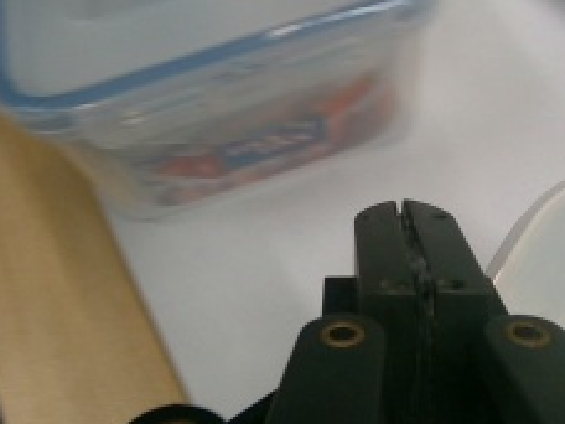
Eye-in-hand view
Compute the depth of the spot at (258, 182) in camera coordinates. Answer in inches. 7.7
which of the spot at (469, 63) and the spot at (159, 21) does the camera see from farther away spot at (469, 63)
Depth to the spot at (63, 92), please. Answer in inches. 5.4
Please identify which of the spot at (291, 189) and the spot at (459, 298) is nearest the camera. spot at (459, 298)
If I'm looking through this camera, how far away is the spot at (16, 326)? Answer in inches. 8.1
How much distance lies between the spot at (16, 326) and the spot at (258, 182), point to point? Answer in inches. 4.0
